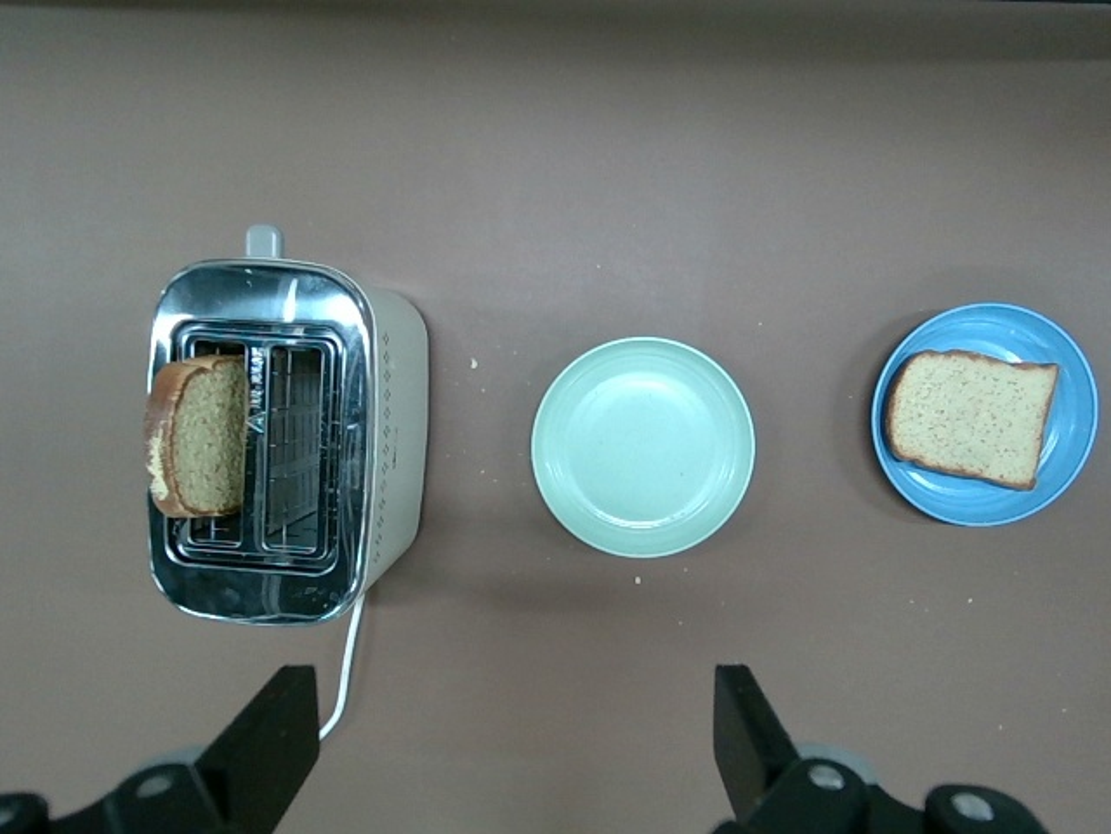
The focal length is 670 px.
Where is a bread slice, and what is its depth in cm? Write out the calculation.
Pixel: (966, 416)
Edge pixels: (890, 397), (1043, 428)
Size in pixels = sqrt((1043 - 890)^2 + (428 - 397)^2) = 156 px
Real size ≈ 13.8 cm
Depth = focal length * real size / size in pixels = 670 * 13.8 / 156 = 59.3 cm
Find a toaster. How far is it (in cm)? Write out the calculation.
Pixel: (334, 351)
Edge pixels: (288, 259), (288, 622)
Size in pixels = 622 - 259 = 363 px
Real size ≈ 24.4 cm
Depth = focal length * real size / size in pixels = 670 * 24.4 / 363 = 45.0 cm
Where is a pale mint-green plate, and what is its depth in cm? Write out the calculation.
Pixel: (643, 430)
Edge pixels: (532, 447), (754, 447)
Size in pixels = 754 - 532 = 222 px
Real size ≈ 19.9 cm
Depth = focal length * real size / size in pixels = 670 * 19.9 / 222 = 60.1 cm
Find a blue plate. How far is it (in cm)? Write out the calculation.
Pixel: (1004, 330)
Edge pixels: (985, 303), (985, 525)
Size in pixels = 525 - 303 = 222 px
Real size ≈ 19.9 cm
Depth = focal length * real size / size in pixels = 670 * 19.9 / 222 = 60.1 cm
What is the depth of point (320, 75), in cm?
60.3
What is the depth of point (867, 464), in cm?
62.1
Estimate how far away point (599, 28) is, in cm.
59.4
